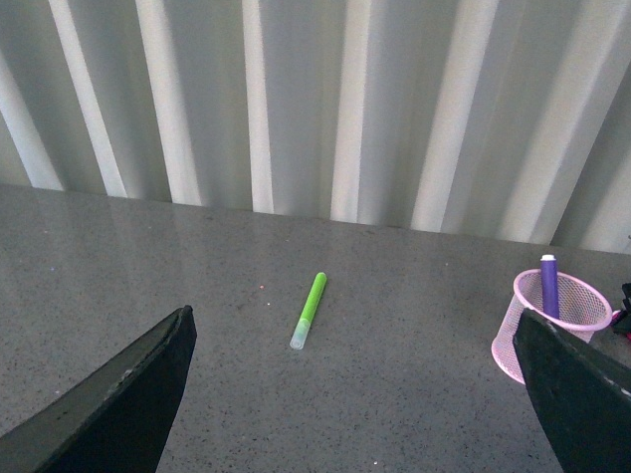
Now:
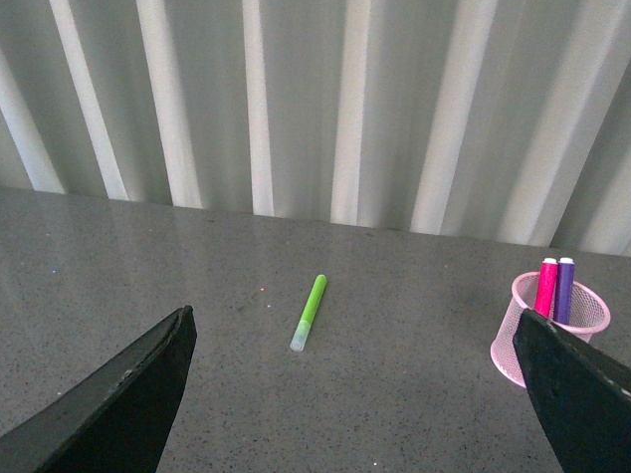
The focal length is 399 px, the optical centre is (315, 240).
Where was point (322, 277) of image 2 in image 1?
[322, 275]
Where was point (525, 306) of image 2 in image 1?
[526, 304]
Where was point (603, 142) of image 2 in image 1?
[605, 140]
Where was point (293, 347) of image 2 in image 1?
[292, 345]
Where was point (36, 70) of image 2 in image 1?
[34, 66]
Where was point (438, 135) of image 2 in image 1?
[439, 133]
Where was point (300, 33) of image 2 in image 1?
[300, 29]
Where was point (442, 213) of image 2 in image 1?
[443, 211]
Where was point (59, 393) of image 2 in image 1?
[57, 392]
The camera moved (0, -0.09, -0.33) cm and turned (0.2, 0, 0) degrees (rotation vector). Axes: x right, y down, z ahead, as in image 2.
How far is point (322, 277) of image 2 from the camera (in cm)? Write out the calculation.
Same point in image 1: (322, 275)
Lens distortion: small
Corrected for the turn = (322, 275) rotated by (-0.2, 0, 0) degrees = (322, 276)
Parallax in y = 276 − 277 = -1 px, too small to triangulate
Depth by eye ≈ 55.7 cm
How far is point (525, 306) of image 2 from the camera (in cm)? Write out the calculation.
Same point in image 1: (526, 304)
Lens distortion: small
Corrected for the turn = (526, 304) rotated by (-0.2, 0, 0) degrees = (526, 305)
Parallax in x = 526 − 525 = 1 px, too small to triangulate
Depth by eye ≈ 39.8 cm
